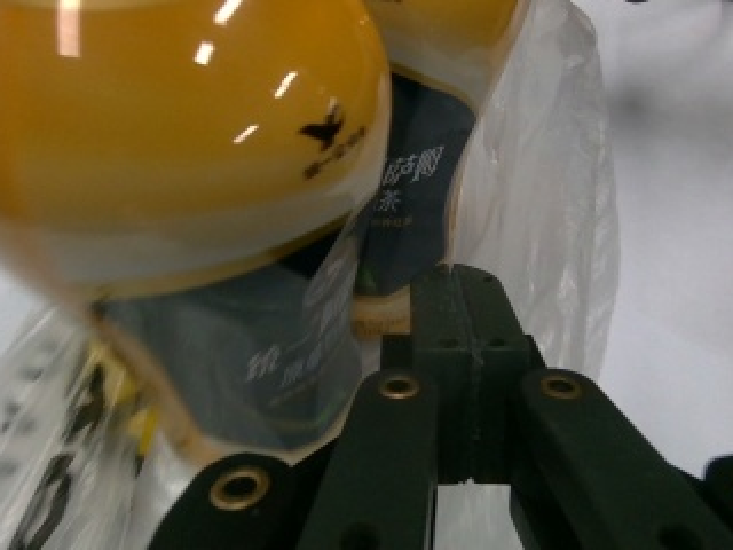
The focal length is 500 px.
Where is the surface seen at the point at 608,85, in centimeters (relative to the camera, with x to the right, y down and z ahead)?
(14.7, -11.5, 29.1)

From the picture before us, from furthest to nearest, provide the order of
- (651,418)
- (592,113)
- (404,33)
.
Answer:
(592,113), (651,418), (404,33)

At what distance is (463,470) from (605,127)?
248 millimetres

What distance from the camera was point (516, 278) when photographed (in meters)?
0.209

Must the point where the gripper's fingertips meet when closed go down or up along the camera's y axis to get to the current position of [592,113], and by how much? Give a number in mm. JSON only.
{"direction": "up", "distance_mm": 99}

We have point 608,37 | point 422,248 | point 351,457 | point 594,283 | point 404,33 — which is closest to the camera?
point 351,457

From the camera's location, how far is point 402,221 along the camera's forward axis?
0.388 feet

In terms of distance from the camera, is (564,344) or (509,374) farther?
(564,344)

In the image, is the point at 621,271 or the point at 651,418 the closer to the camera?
the point at 651,418

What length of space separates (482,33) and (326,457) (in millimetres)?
80

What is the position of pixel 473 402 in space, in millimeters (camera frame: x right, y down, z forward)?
(17, 20, 79)

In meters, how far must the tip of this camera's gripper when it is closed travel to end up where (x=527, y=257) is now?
0.116

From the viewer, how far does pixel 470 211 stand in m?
0.225

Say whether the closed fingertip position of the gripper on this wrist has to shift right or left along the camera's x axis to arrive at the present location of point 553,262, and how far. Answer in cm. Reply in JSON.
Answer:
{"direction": "right", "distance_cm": 6.4}

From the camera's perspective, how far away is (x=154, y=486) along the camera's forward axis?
0.146 m

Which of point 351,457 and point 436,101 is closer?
point 351,457

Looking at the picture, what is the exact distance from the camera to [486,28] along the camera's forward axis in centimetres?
9.3

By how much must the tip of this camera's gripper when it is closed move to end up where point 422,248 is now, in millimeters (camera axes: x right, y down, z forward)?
(-2, -15, 26)

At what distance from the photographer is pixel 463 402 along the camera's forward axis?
79 millimetres

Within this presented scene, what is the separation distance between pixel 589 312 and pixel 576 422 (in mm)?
149

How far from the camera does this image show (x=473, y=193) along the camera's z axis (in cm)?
23.0

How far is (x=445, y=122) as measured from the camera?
0.361 feet

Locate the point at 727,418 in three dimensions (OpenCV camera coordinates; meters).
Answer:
(0.131, 0.052, 0.171)

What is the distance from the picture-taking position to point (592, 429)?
0.061 meters

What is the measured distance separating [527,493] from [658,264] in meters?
0.180

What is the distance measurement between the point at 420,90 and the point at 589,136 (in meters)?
0.199

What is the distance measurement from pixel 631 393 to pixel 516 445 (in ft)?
0.415
